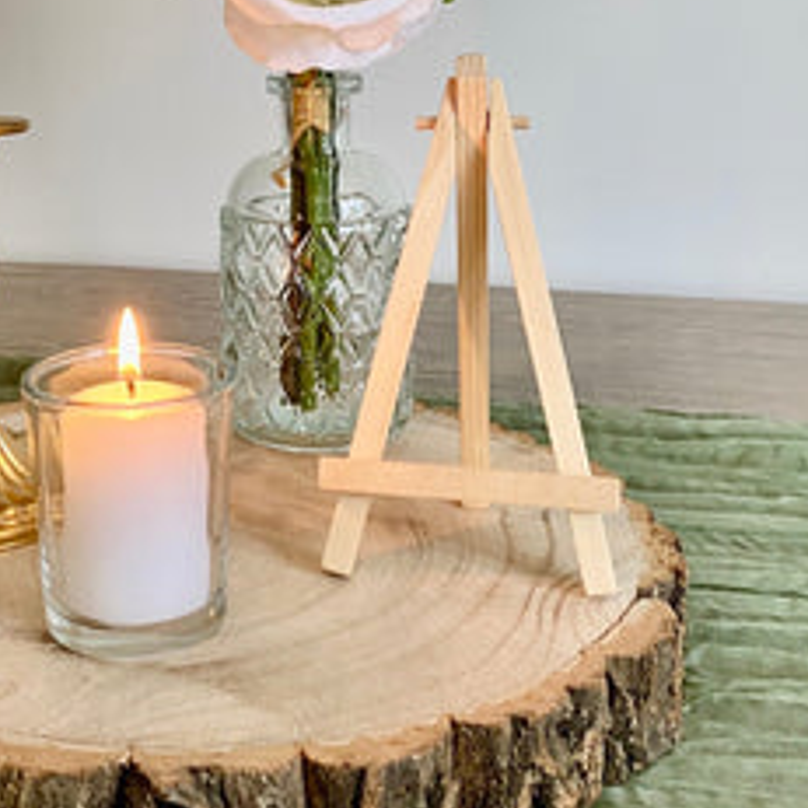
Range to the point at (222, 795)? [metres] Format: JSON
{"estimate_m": 0.579}

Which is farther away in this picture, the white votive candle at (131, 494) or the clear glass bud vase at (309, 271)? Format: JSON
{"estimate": "clear glass bud vase"}

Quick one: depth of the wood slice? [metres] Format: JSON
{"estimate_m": 0.604}

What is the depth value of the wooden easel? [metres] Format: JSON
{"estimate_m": 0.677}

